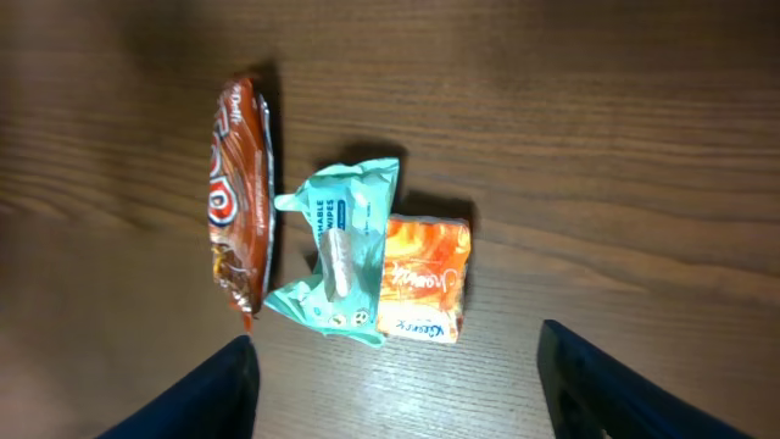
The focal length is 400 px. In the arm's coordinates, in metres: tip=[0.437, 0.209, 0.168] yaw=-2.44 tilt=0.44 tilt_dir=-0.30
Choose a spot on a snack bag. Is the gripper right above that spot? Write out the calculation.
Snack bag: pixel (429, 242)
Where the gripper would land: (448, 262)
Gap right in the picture ≈ -0.010 m
Gap up in the picture ≈ 0.013 m
Picture right, in the arm's axes = (cos(yaw), sin(yaw)) = (cos(-2.44), sin(-2.44)) = (-0.764, -0.645)
Picture up, in the arm's axes = (-sin(yaw), cos(yaw)) = (0.645, -0.764)
Move = gap right × picture right + gap up × picture up = -0.010 × (-0.764, -0.645) + 0.013 × (0.645, -0.764) = (0.016, -0.003) m
Goal = tip + move = (0.437, 0.209) + (0.016, -0.003) = (0.453, 0.206) m
Distance to move = √(0.016² + (-0.003)²) = 0.016 m
Lined up (within 0.02 m)? 0.016 < 0.02, so yes
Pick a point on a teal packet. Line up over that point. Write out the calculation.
Teal packet: pixel (343, 200)
Where the gripper would land: (448, 262)
Gap right in the picture ≈ -0.062 m
Gap up in the picture ≈ 0.037 m
Picture right, in the arm's axes = (cos(yaw), sin(yaw)) = (cos(-2.44), sin(-2.44)) = (-0.764, -0.645)
Picture up, in the arm's axes = (-sin(yaw), cos(yaw)) = (0.645, -0.764)
Move = gap right × picture right + gap up × picture up = -0.062 × (-0.764, -0.645) + 0.037 × (0.645, -0.764) = (0.071, 0.012) m
Goal = tip + move = (0.437, 0.209) + (0.071, 0.012) = (0.508, 0.221) m
Distance to move = √(0.071² + 0.012²) = 0.072 m
Lined up to begin with (within 0.02 m)? 0.072 ≥ 0.02, so no
